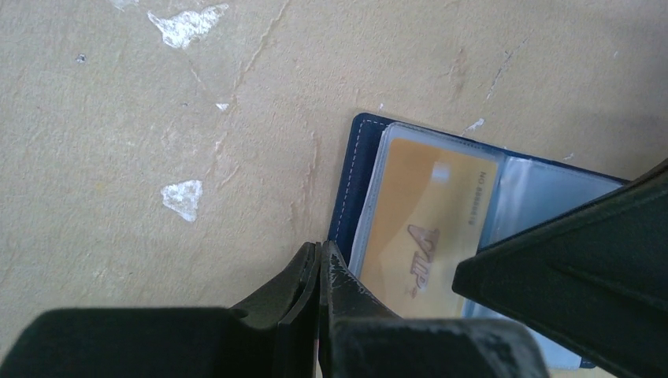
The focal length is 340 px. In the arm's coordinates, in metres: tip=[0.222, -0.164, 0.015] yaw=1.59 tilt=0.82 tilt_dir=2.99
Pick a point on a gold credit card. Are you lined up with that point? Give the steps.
Gold credit card: pixel (437, 185)
Spot straight below the gripper: (319, 247)
Error right in the picture ≈ 0.051 m
Error up in the picture ≈ 0.028 m
Picture right, in the arm's axes = (cos(yaw), sin(yaw)) = (cos(1.59), sin(1.59)) = (-0.019, 1.000)
Picture up, in the arm's axes = (-sin(yaw), cos(yaw)) = (-1.000, -0.019)
Move = error right × picture right + error up × picture up = 0.051 × (-0.019, 1.000) + 0.028 × (-1.000, -0.019) = (-0.029, 0.050) m
New position = tip + move = (0.222, -0.164) + (-0.029, 0.050) = (0.193, -0.114) m
Length of the move = √((-0.029)² + 0.050²) = 0.058 m
Lined up (within 0.02 m)? 0.058 ≥ 0.02, so no
